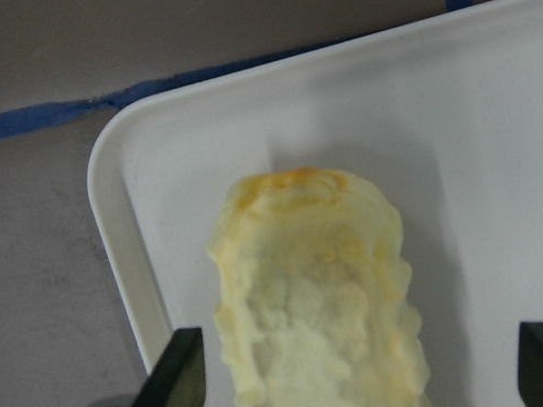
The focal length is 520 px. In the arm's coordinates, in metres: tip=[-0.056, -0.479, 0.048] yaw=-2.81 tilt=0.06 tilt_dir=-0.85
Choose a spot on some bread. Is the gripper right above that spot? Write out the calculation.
Bread: at (318, 326)
Spot straight below the gripper: (356, 328)
Offset right in the picture ≈ -0.013 m
Offset up in the picture ≈ 0.000 m
Picture right, in the arm's axes = (cos(yaw), sin(yaw)) = (cos(-2.81), sin(-2.81)) = (-0.946, -0.326)
Picture up, in the arm's axes = (-sin(yaw), cos(yaw)) = (0.326, -0.946)
Move = offset right · picture right + offset up · picture up = -0.013 · (-0.946, -0.326) + 0.000 · (0.326, -0.946) = (0.012, 0.004) m
New position = tip + move = (-0.056, -0.479) + (0.012, 0.004) = (-0.044, -0.475) m
Length of the move = √(0.012² + 0.004²) = 0.013 m
Lined up (within 0.02 m)? 0.013 < 0.02, so yes
